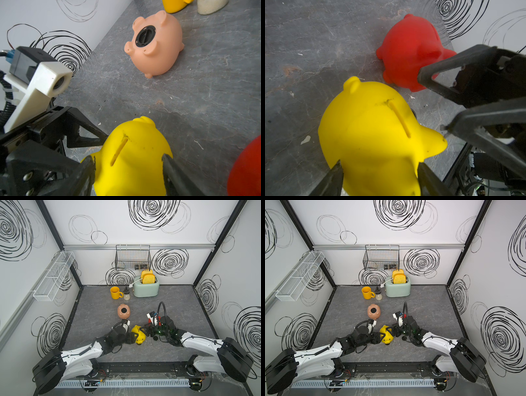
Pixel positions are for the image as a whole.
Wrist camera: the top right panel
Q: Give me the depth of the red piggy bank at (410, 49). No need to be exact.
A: Somewhere near 18 cm.
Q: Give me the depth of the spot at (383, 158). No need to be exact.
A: Somewhere near 9 cm.
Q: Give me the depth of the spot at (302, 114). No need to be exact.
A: Somewhere near 14 cm.
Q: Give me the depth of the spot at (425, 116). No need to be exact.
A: Somewhere near 31 cm.
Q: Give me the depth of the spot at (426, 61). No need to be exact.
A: Somewhere near 18 cm.
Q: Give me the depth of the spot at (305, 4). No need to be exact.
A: Somewhere near 17 cm.
